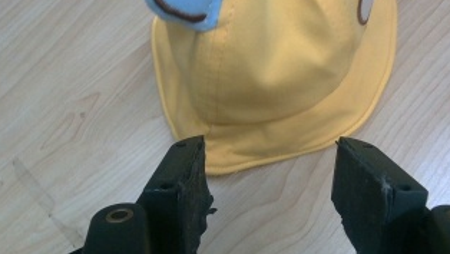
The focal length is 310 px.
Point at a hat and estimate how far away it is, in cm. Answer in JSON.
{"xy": [273, 48], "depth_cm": 15.2}
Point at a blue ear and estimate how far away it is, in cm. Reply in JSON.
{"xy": [184, 0], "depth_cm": 12.7}
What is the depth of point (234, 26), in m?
0.140
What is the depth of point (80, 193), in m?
0.232
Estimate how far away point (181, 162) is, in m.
0.089
